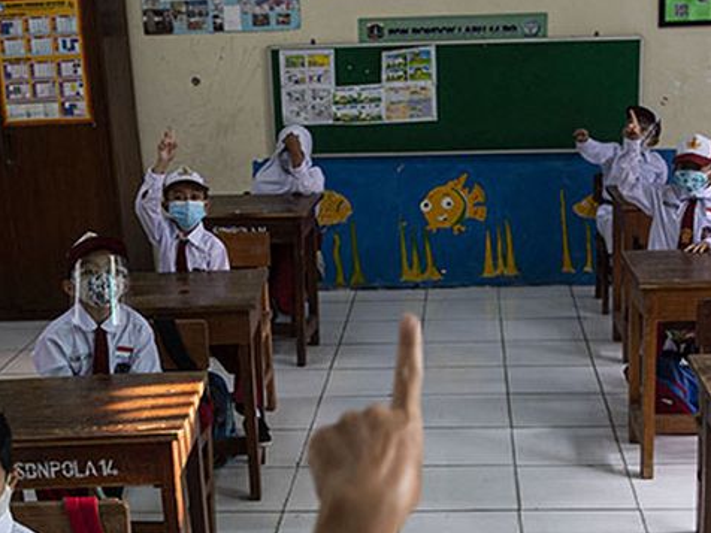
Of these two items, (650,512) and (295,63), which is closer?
(650,512)

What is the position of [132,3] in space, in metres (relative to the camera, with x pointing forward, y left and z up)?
(7.90, 1.38, 1.61)

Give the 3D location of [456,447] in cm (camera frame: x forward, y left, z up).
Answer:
(518, -42, -76)

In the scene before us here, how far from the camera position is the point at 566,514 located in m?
4.49

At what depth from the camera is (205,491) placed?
3987 millimetres

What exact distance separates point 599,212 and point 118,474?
14.2ft

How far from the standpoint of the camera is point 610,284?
7210 mm

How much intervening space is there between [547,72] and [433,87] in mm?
700

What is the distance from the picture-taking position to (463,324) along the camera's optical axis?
712 centimetres

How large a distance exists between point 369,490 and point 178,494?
8.73ft

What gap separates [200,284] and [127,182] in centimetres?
272

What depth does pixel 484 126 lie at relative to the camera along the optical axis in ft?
25.8

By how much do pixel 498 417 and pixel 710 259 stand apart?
1.15 m

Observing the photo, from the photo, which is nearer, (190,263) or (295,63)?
(190,263)

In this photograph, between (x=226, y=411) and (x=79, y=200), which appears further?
(x=79, y=200)

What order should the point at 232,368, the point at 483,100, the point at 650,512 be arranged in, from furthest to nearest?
1. the point at 483,100
2. the point at 232,368
3. the point at 650,512

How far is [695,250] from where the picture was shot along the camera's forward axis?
17.5ft

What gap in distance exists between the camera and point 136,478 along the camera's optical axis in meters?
3.39

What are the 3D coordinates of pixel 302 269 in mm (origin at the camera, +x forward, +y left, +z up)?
(6445, 272, -21)

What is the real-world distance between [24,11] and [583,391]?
3922 millimetres

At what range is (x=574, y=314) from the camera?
724 cm

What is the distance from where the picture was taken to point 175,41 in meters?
7.92

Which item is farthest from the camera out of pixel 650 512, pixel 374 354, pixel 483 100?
pixel 483 100
